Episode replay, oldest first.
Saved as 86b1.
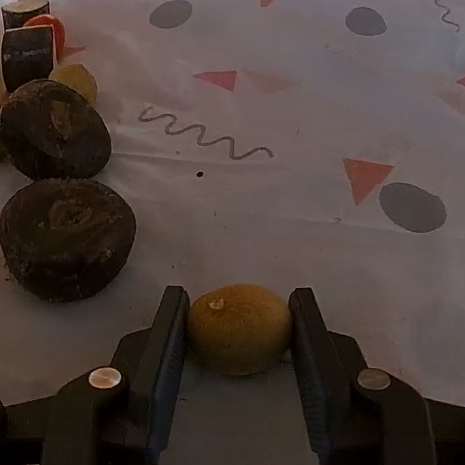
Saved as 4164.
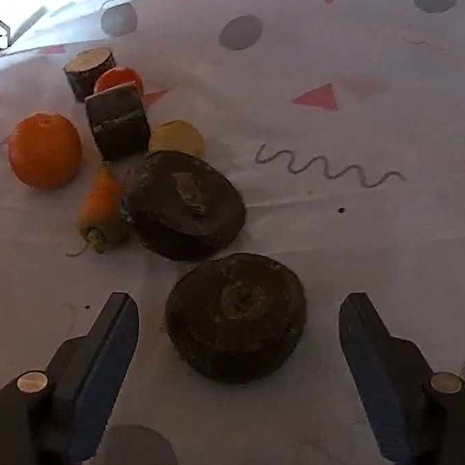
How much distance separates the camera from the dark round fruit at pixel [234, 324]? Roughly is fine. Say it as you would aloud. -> twelve centimetres
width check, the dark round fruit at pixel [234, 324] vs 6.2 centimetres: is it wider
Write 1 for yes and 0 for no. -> 0
